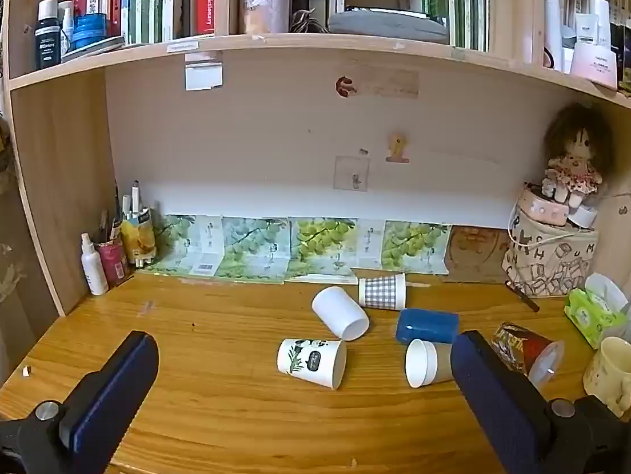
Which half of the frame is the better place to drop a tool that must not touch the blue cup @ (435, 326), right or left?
left
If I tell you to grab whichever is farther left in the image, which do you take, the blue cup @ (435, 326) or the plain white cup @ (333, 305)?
the plain white cup
